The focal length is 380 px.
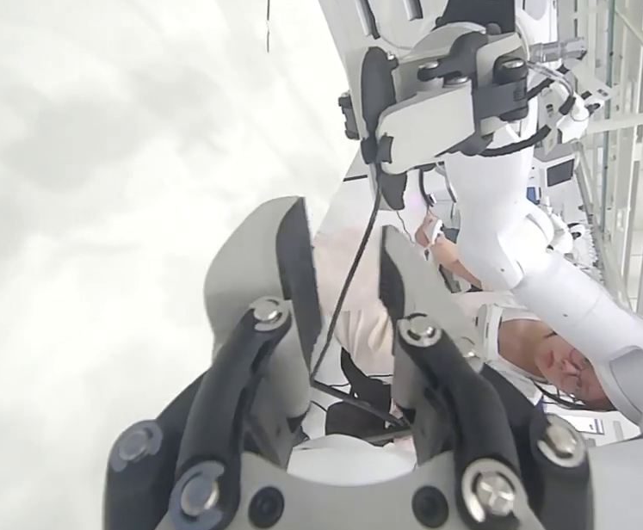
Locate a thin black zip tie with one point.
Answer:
[346,278]

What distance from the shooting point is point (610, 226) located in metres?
4.45

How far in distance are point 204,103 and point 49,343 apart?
0.759 ft

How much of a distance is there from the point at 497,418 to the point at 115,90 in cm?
31.3

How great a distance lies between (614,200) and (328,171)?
518.1cm

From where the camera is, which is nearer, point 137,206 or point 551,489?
point 551,489

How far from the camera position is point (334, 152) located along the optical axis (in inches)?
22.97

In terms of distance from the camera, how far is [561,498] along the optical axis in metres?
0.07

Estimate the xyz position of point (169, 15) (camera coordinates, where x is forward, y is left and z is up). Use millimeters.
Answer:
(312, 132, 219)

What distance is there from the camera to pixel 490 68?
14.4 cm

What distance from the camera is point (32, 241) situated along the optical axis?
23.2cm

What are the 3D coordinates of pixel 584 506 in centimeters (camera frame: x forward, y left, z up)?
(6.4, -4.2, -3.7)

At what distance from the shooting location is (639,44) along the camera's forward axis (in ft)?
12.15

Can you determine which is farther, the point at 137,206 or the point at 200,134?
the point at 200,134

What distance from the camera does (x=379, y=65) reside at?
0.415ft

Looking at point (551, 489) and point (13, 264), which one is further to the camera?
point (13, 264)

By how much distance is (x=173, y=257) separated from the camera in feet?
1.06
